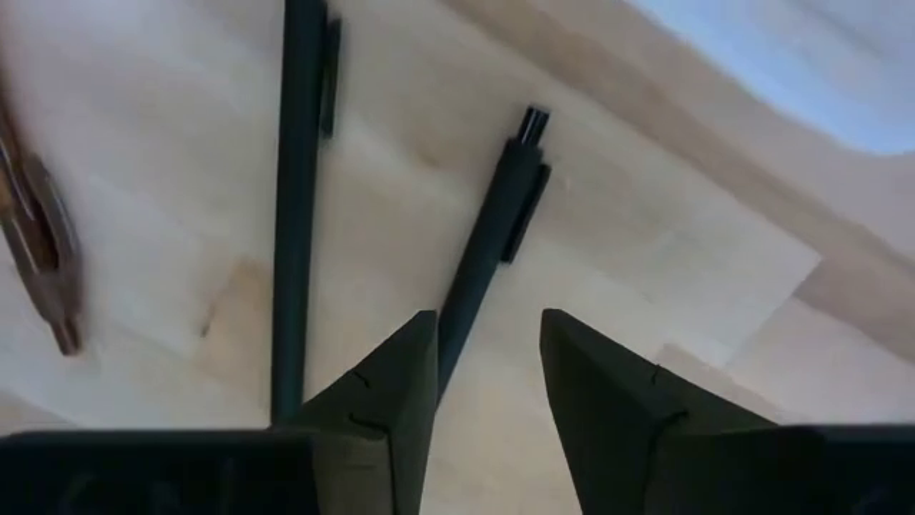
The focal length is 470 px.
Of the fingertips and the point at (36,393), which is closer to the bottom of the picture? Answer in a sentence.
The point at (36,393) is nearer the bottom of the picture than the fingertips.
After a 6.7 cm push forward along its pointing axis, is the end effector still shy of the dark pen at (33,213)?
No.
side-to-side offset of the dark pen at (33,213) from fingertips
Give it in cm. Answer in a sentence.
To line the gripper up with the dark pen at (33,213), it needs to move 13.4 cm to the left.
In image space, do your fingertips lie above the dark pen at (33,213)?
No.
